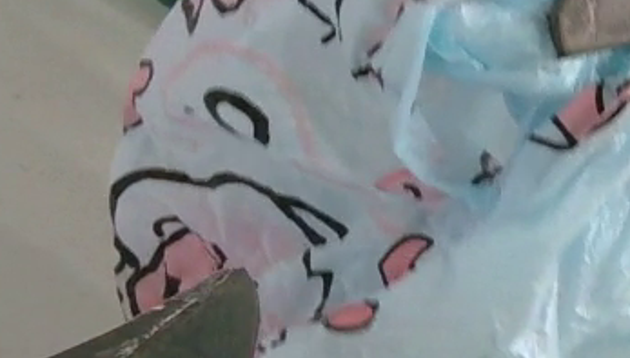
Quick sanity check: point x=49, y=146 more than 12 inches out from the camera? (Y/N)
Y.
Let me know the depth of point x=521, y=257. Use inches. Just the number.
7.7
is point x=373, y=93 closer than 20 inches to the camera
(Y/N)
Y.
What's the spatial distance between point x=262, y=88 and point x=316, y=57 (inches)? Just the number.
0.9
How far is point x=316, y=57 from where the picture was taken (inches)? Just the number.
8.8
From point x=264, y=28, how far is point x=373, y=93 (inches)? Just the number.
1.6
